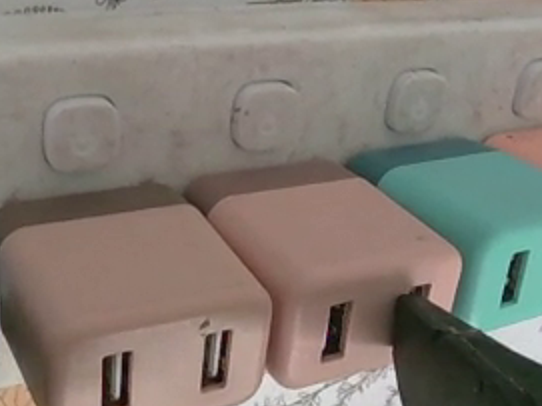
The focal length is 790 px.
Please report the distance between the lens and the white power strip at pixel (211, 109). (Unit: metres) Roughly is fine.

That's 0.16 m.

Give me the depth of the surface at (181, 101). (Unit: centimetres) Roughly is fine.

Looks like 16 cm.

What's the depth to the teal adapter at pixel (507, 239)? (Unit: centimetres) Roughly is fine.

It's 16 cm away.

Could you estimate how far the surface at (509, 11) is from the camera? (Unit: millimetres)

207 mm.

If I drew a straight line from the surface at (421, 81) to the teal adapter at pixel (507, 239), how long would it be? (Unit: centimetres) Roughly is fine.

That's roughly 5 cm.

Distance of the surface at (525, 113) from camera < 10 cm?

No

